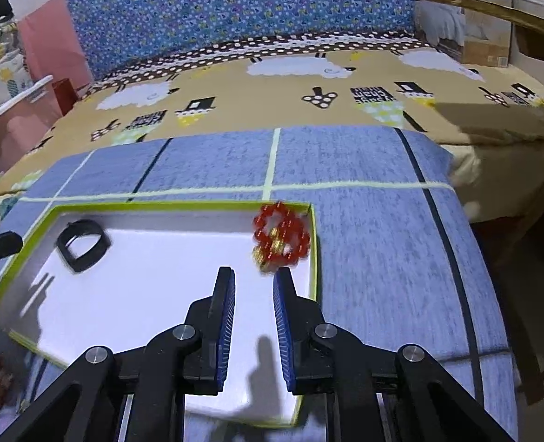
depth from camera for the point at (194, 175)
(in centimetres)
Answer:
30.9
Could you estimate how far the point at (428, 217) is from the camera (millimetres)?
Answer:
224
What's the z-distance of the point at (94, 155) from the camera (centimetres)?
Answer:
39.8
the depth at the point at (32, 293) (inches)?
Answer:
8.1
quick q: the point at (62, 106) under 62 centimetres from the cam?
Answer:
no
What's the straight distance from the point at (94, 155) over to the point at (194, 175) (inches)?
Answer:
9.1
